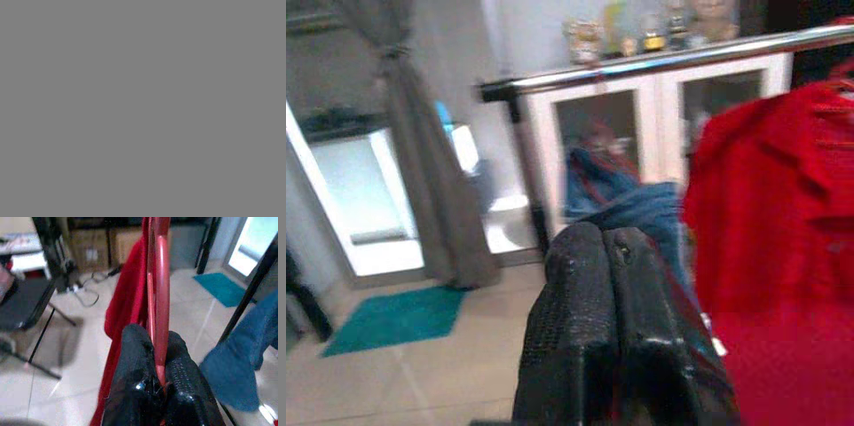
The camera depth at the surface at (161, 371) is 6 cm.
Measured from the camera, the farther of the surface at (76, 356) and the surface at (87, 389) is the surface at (76, 356).
Measured from the camera, the surface at (145, 348) is 7 cm away.
Of the surface at (45, 224) and the surface at (6, 405), the one sitting further away is the surface at (45, 224).
